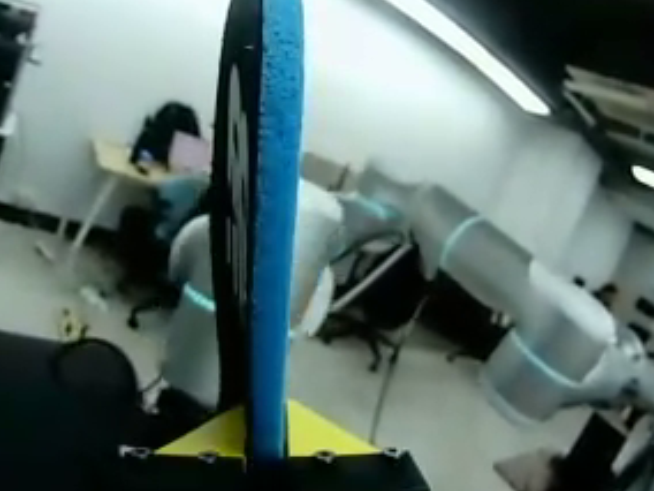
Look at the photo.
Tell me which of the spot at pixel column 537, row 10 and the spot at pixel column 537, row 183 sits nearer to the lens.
Weighing the spot at pixel column 537, row 10 against the spot at pixel column 537, row 183 for camera distance, the nearer is the spot at pixel column 537, row 10.

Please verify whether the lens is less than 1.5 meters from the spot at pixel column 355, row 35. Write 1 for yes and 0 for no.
0

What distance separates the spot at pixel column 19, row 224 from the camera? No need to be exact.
Along the camera's viewing axis, the spot at pixel column 19, row 224 is 2.7 meters out.

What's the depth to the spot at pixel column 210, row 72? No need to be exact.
Looking through the camera, the spot at pixel column 210, row 72 is about 3.0 meters away.

